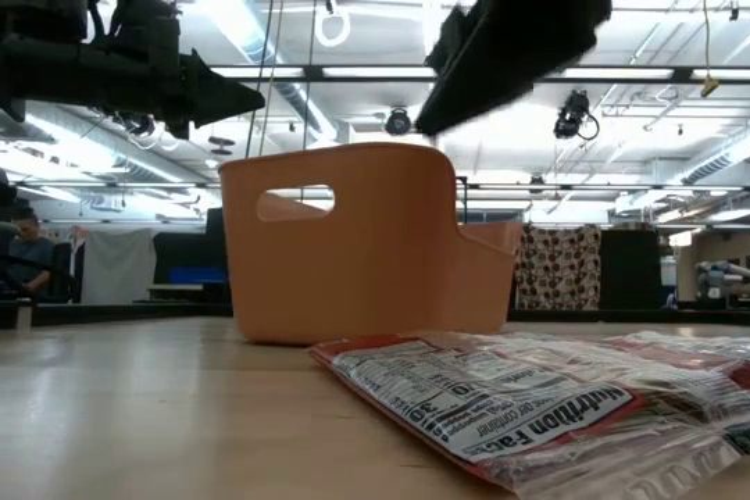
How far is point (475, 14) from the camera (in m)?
0.241
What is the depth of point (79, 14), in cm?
41.8
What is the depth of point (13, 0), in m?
0.388
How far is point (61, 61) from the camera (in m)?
0.395
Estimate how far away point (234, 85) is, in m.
0.468
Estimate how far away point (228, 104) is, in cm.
46.3
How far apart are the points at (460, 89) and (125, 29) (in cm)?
40.0
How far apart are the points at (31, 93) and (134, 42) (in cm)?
9.7
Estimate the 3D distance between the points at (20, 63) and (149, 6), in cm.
11.8
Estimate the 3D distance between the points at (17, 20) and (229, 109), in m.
0.177
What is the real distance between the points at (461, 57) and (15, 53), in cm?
41.9
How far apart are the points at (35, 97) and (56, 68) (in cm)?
3.8
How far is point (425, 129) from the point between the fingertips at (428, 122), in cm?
0.7
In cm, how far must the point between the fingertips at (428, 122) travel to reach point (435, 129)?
0.9
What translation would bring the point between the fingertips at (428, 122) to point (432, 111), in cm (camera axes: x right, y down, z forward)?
0.2, -0.2, -1.0
